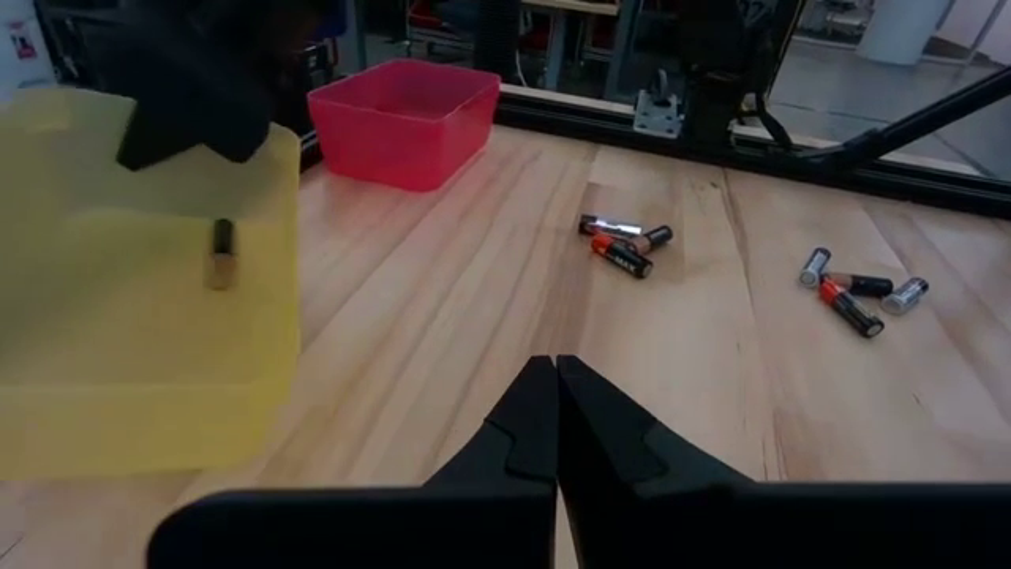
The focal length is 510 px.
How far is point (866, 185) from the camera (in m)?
0.548
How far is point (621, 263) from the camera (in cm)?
37.8
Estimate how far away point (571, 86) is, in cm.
315.4
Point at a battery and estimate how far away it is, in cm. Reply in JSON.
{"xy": [844, 302], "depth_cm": 35.6}
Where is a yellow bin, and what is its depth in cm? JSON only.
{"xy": [149, 357], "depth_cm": 26.1}
